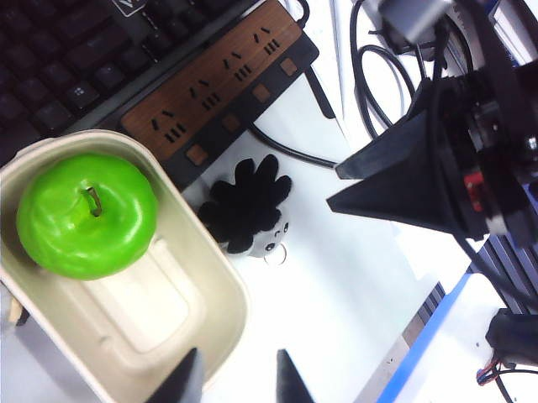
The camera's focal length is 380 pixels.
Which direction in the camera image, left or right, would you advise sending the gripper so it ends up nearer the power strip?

left

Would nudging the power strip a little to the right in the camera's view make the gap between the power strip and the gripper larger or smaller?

smaller

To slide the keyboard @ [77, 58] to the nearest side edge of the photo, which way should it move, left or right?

left

